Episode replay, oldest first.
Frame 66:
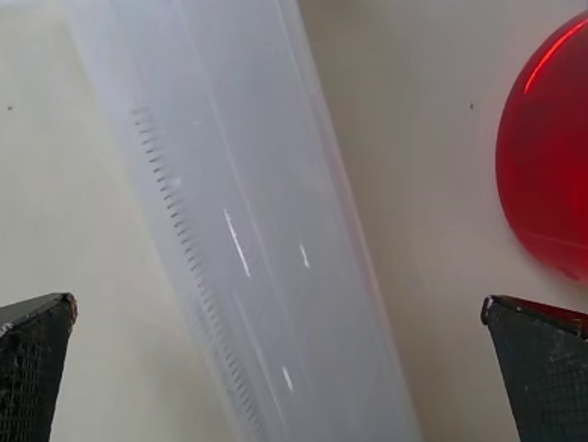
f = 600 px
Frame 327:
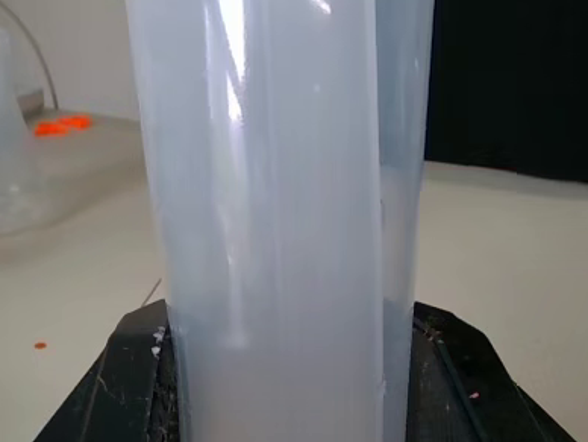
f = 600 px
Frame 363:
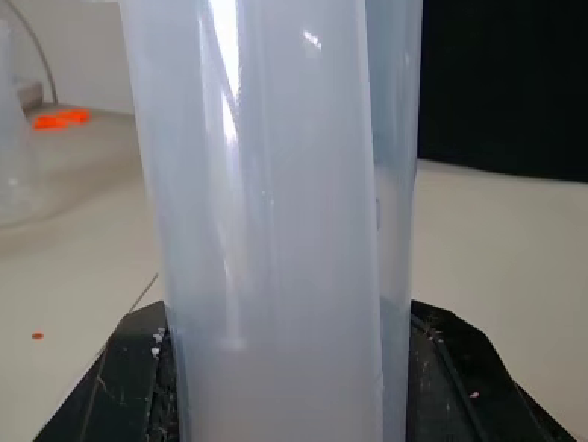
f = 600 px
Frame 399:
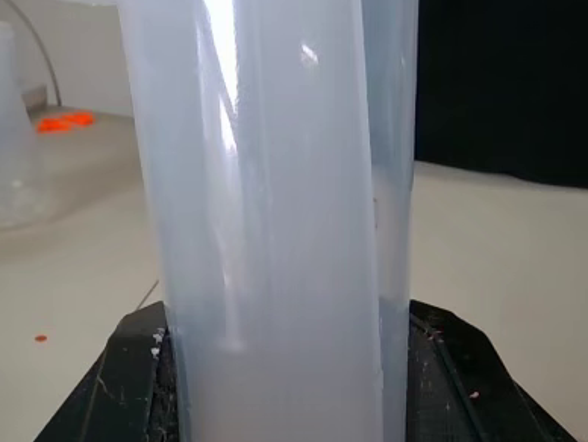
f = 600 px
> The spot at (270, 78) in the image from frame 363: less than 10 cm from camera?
Yep.
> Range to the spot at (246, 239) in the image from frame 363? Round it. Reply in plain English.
7 cm from the camera.
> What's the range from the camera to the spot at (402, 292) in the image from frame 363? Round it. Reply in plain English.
The depth is 8 cm.
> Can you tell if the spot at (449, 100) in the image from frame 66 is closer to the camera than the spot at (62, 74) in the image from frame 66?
Nope.
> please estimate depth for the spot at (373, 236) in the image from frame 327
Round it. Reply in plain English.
7 cm, roughly.
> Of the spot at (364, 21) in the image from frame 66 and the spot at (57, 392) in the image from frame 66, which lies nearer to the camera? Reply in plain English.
That's the spot at (57, 392) in the image from frame 66.
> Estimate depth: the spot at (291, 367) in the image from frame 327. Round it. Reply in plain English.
Roughly 7 cm from the viewpoint.
